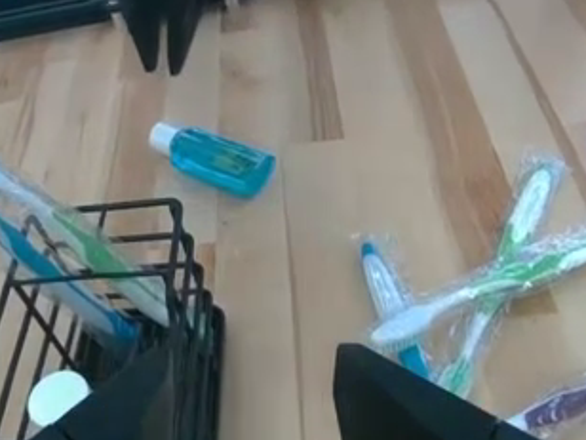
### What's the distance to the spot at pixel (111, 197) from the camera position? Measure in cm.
41.5 centimetres.

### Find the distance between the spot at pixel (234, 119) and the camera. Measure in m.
0.458 metres.

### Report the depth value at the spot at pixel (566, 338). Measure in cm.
31.5 centimetres.

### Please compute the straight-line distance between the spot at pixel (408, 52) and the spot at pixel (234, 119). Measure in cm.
14.0 centimetres.

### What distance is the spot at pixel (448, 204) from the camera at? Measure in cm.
38.1 centimetres.

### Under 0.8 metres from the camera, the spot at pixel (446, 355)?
Yes.

